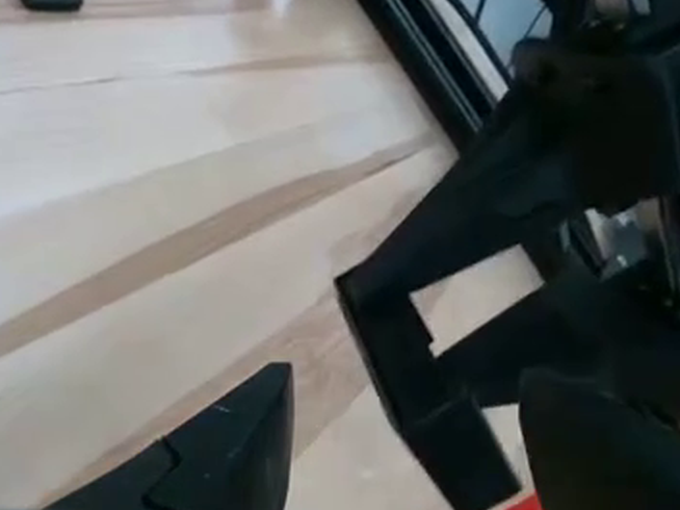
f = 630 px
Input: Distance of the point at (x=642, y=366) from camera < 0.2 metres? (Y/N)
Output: Y
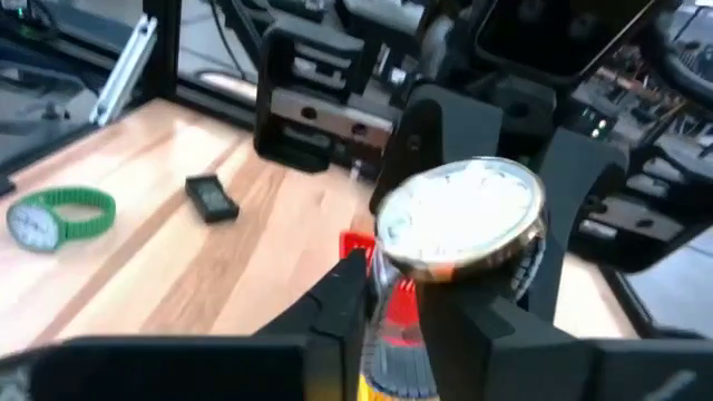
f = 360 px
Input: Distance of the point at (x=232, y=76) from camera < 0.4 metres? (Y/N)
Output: N
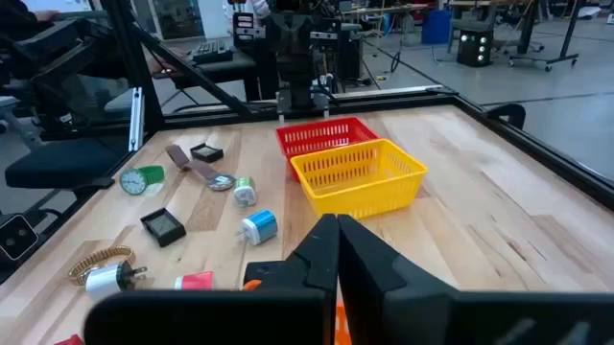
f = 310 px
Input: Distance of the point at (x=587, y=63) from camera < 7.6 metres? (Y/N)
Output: Y
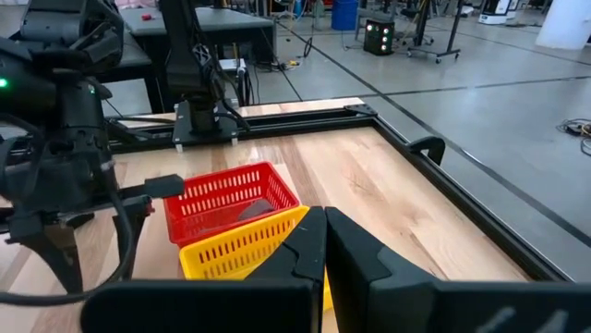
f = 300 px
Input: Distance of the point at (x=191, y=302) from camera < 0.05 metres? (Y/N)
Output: Y
